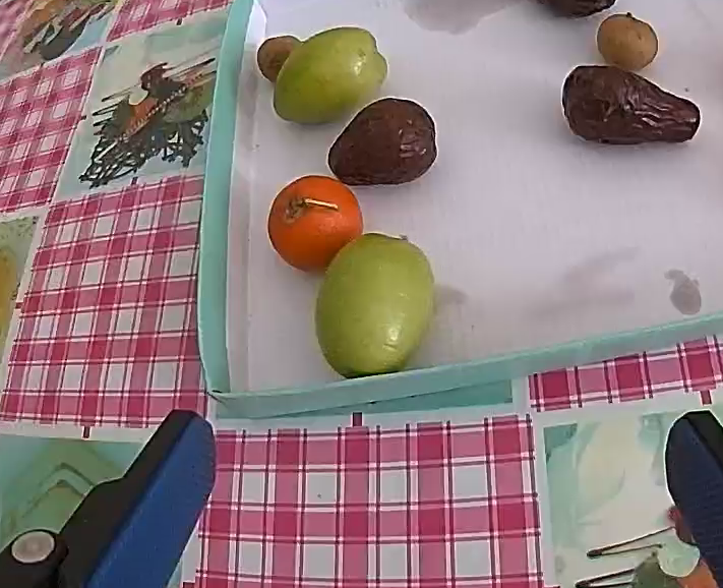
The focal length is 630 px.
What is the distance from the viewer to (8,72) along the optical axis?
0.396 metres

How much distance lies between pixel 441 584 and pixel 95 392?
6.50 inches

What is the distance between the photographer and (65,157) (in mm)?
332

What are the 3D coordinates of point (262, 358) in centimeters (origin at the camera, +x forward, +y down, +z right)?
(23.6, 2.5, -3.8)

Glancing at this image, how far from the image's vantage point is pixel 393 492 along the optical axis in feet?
0.666

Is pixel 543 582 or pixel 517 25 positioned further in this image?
pixel 517 25

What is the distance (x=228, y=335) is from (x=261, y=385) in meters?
0.023

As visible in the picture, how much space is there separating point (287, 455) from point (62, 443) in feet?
0.357

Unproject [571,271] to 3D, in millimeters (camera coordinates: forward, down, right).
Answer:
(215, -8, 75)

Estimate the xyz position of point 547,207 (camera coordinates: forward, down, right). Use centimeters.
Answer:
(22.7, -3.3, 7.0)

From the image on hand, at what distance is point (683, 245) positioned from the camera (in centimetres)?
20.6

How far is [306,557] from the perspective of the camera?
200 millimetres

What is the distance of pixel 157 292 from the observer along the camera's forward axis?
268mm

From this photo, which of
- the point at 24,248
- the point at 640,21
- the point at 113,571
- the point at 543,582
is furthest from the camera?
the point at 24,248

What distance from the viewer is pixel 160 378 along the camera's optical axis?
24.8 centimetres

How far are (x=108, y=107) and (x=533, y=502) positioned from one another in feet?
1.022

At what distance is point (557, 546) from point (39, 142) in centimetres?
35.7

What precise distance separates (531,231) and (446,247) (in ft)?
0.106

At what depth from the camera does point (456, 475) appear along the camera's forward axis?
0.200 metres

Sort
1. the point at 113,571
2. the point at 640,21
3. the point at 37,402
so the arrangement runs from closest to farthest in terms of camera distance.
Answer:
the point at 113,571 < the point at 640,21 < the point at 37,402

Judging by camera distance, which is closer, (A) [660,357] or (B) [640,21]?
(A) [660,357]

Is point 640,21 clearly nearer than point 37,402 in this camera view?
Yes

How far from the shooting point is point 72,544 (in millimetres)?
75
